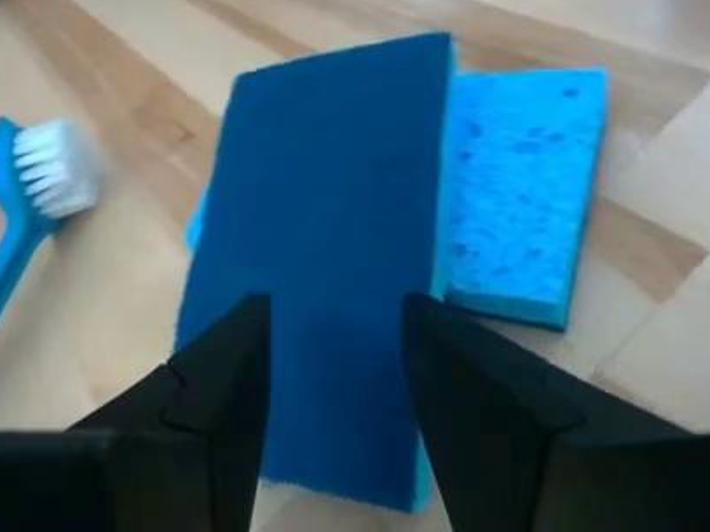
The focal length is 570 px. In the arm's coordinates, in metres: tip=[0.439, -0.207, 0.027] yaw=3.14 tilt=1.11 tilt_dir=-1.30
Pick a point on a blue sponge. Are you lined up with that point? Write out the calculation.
Blue sponge: at (325, 227)
Going straight down, the gripper lands at: (355, 337)
Offset right in the image ≈ -0.003 m
Offset up in the image ≈ 0.027 m
Image right, in the arm's axes = (cos(yaw), sin(yaw)) = (cos(3.14), sin(3.14)) = (-1.000, 0.002)
Image up, in the arm's axes = (-sin(yaw), cos(yaw)) = (-0.002, -1.000)
Move = offset right × image right + offset up × image up = -0.003 × (-1.000, 0.002) + 0.027 × (-0.002, -1.000) = (0.003, -0.027) m
New position = tip + move = (0.439, -0.207) + (0.003, -0.027) = (0.442, -0.234) m
Length of the move = √(0.003² + (-0.027)²) = 0.027 m
Lined up (within 0.02 m)? 0.027 ≥ 0.02, so no
